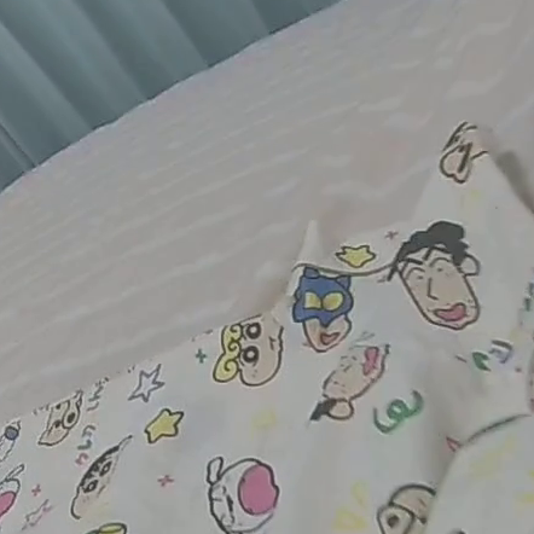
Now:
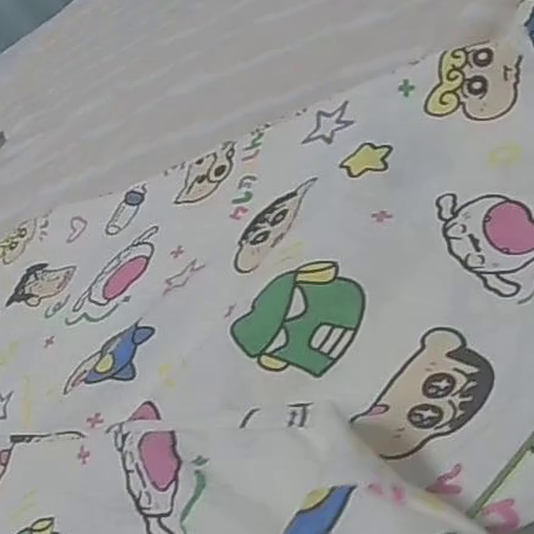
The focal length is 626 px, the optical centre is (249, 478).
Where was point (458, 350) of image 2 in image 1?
out of view
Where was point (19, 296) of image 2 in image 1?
out of view
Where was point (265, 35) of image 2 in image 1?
[132, 268]
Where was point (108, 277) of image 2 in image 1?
out of view
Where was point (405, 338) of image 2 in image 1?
out of view
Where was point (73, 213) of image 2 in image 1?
out of view
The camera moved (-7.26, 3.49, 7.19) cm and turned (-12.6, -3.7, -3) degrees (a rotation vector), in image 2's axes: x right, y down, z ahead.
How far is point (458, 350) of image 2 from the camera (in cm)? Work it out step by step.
Same point in image 1: out of view, so can't triangulate
Depth by eye ~ 19.9 cm
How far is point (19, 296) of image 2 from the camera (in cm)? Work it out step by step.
Same point in image 1: out of view, so can't triangulate
Depth by eye ~ 39.7 cm
